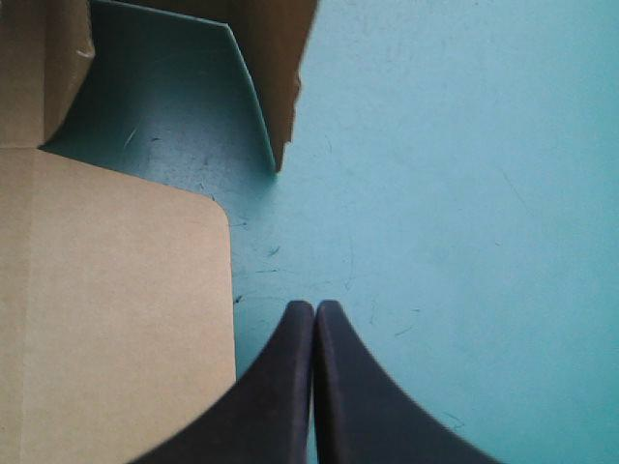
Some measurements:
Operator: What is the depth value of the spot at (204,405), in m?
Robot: The camera is 0.240 meters from the spot at (204,405).
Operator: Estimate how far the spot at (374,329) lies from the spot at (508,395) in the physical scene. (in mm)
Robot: Straight line: 85 millimeters.
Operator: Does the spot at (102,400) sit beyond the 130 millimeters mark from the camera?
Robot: Yes
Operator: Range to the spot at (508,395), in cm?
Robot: Its depth is about 27.3 centimeters.
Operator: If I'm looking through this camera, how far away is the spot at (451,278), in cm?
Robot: It's roughly 28.4 centimeters from the lens.
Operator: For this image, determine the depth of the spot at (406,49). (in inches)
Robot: Estimated at 12.5 inches.
